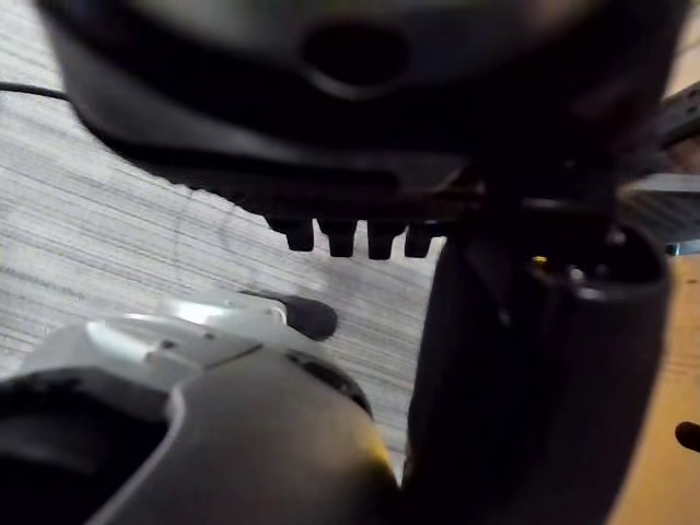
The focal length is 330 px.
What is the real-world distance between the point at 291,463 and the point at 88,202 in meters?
0.619

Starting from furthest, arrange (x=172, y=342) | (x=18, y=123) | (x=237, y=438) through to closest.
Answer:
(x=18, y=123) > (x=172, y=342) > (x=237, y=438)

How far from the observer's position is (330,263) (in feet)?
1.934

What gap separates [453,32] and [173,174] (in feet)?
0.178

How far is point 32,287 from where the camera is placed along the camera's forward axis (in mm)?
493

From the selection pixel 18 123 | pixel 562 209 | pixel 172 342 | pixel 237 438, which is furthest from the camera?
pixel 18 123

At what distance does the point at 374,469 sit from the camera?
0.289 ft

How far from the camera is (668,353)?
395 mm

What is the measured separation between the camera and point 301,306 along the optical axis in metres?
0.577

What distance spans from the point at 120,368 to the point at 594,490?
0.094 m

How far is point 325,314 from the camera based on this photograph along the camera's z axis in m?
0.589

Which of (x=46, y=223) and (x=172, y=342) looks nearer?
(x=172, y=342)

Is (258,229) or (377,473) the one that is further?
(258,229)

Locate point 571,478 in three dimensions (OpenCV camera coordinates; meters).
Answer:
(0.026, 0.024, 0.042)

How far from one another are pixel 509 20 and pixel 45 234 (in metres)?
0.678

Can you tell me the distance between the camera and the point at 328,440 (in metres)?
0.086

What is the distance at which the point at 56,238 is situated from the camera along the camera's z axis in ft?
1.632

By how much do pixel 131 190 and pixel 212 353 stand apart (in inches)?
21.51

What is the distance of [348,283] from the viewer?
0.598 meters

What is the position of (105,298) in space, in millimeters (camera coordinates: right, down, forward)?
(-405, 21, 514)

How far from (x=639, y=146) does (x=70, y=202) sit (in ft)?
2.217

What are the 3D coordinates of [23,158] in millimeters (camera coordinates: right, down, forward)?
(-514, -191, 484)
